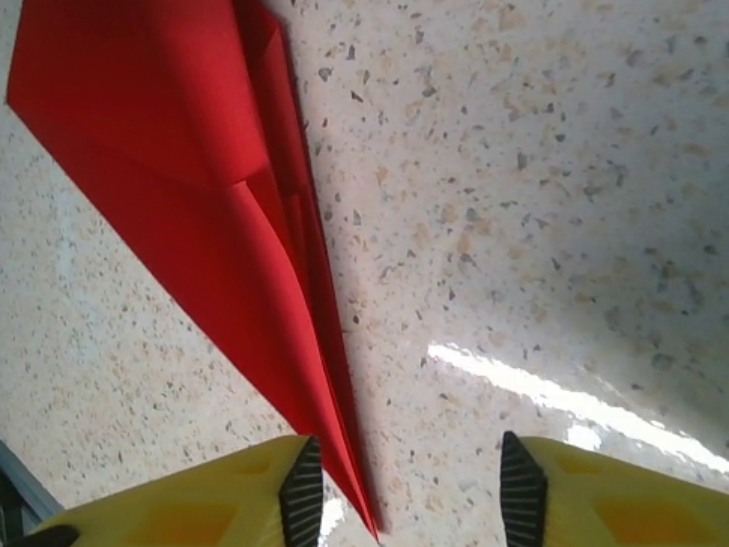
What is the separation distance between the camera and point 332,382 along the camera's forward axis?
152 millimetres

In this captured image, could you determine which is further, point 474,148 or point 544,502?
point 474,148

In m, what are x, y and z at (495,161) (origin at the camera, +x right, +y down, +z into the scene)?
(0.026, -0.022, 0.116)

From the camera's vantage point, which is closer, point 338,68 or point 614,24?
point 614,24

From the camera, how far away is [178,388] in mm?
219

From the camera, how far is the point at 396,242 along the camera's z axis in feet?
0.450

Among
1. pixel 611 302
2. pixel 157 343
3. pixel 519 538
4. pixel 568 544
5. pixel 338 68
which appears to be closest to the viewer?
pixel 568 544

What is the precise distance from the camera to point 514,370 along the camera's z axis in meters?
0.122

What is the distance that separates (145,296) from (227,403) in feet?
0.183

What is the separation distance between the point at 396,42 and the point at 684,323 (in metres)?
0.082

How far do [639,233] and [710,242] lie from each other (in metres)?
0.011

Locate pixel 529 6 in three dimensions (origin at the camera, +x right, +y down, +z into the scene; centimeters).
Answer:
(3.1, -4.9, 10.5)

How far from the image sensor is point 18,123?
278mm

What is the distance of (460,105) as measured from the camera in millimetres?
119

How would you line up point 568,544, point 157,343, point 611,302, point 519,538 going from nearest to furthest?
point 568,544, point 519,538, point 611,302, point 157,343

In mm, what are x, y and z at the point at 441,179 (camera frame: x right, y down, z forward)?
(17, -20, 125)

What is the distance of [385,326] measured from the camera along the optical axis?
0.144m

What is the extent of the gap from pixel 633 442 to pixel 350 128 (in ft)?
0.299

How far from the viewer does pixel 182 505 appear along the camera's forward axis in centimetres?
7.3

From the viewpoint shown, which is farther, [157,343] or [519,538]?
[157,343]

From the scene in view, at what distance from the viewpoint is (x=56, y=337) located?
0.290 m

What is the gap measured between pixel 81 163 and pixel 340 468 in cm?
10.6

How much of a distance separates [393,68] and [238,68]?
0.146ft
